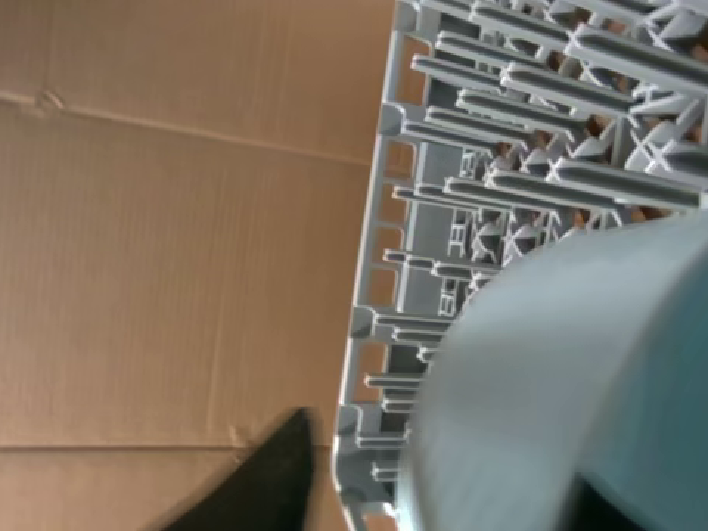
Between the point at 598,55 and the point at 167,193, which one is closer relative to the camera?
the point at 598,55

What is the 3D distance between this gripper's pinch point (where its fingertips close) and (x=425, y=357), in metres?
0.372

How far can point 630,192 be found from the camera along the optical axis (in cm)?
19.3

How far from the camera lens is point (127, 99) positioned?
55.5 centimetres

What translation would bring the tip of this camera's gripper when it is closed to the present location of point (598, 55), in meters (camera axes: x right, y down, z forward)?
(0.091, -0.119, 0.090)

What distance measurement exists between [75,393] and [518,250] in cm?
52.6

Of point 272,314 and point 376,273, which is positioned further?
point 272,314

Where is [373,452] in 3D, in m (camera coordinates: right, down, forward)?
(0.020, 0.178, 0.456)

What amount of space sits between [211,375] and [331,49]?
16.88 inches

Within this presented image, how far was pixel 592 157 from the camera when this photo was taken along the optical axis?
275mm

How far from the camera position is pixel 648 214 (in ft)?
0.765

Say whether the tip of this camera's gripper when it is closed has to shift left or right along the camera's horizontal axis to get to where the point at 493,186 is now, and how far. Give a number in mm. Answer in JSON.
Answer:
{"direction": "right", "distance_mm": 63}

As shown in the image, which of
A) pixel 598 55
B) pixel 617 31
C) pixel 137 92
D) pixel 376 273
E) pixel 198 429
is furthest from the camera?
pixel 198 429

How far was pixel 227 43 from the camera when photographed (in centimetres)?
57.0

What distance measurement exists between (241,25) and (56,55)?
195 millimetres

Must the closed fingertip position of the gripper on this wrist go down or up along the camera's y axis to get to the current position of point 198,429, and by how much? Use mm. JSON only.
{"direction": "down", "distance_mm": 171}

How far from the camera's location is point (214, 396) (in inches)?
24.13

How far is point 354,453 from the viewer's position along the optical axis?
17.84 inches

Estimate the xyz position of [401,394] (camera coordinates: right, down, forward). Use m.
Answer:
(0.046, 0.122, 0.449)

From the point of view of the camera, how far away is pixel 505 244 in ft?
1.163

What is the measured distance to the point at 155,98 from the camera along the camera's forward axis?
1.839ft

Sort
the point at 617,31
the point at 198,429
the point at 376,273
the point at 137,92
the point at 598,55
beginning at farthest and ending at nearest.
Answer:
1. the point at 198,429
2. the point at 137,92
3. the point at 376,273
4. the point at 617,31
5. the point at 598,55

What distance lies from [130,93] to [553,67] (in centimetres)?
45.2

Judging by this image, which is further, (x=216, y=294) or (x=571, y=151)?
(x=216, y=294)

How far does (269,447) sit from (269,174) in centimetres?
54.5

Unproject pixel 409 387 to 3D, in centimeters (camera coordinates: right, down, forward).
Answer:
(5.2, 11.3, 44.2)

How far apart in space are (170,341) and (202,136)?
0.807 ft
